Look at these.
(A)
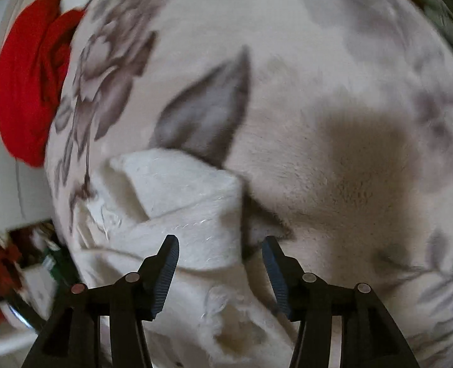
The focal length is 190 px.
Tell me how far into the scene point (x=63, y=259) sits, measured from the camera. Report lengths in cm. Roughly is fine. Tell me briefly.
The distance between the lens and point (x=63, y=259) is 65 cm.
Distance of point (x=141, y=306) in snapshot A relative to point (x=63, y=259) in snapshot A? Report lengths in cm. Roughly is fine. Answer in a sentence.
As the crow flies, point (x=63, y=259) in snapshot A to point (x=141, y=306) in snapshot A is 102 cm.
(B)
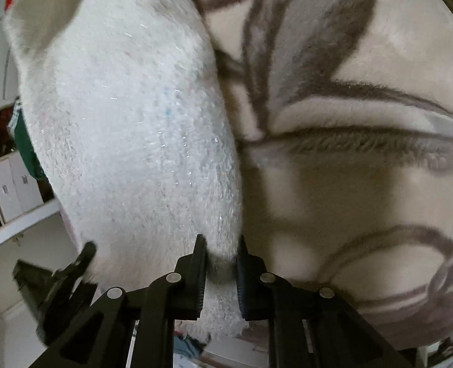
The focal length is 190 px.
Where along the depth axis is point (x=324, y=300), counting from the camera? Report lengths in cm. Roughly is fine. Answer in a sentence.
From where the picture was taken, point (x=324, y=300) is about 6 cm away.
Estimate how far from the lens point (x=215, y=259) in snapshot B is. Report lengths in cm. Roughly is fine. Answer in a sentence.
The distance from the camera to point (x=215, y=259) in snapshot B is 10 cm.
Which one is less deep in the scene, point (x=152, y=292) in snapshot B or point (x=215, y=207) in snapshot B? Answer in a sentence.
Between point (x=152, y=292) in snapshot B and point (x=215, y=207) in snapshot B, the one more in the foreground is point (x=152, y=292) in snapshot B.
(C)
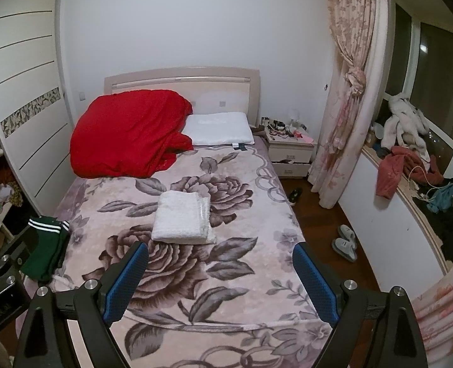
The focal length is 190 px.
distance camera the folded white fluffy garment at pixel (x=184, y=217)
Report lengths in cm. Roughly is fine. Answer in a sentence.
Seen from the camera, the folded white fluffy garment at pixel (x=184, y=217) lies at a depth of 84 cm.
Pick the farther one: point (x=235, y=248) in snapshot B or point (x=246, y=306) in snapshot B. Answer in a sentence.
Between point (x=235, y=248) in snapshot B and point (x=246, y=306) in snapshot B, the one lying at greater depth is point (x=235, y=248) in snapshot B.
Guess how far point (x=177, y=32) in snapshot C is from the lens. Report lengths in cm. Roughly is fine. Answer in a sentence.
From the look of it, point (x=177, y=32) in snapshot C is 126 cm from the camera.
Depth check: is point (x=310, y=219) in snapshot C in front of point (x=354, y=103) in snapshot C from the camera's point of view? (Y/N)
N
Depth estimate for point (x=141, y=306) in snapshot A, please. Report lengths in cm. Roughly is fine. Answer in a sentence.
Point (x=141, y=306) in snapshot A is at a depth of 6 cm.
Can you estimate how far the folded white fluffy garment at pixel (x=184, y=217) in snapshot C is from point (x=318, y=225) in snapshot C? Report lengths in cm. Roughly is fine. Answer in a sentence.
Between point (x=318, y=225) in snapshot C and the folded white fluffy garment at pixel (x=184, y=217) in snapshot C, the distance is 125 cm.
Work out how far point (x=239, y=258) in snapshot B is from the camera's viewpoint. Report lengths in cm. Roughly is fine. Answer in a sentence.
The distance between the lens and point (x=239, y=258) in snapshot B is 9 cm.
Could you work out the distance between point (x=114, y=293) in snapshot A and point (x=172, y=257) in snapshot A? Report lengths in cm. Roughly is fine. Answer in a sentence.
The actual distance between point (x=114, y=293) in snapshot A and point (x=172, y=257) in snapshot A is close to 4 cm.
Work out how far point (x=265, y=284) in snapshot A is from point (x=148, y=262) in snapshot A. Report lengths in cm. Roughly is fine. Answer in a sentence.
The vector from point (x=265, y=284) in snapshot A to point (x=148, y=262) in snapshot A has a length of 12 cm.
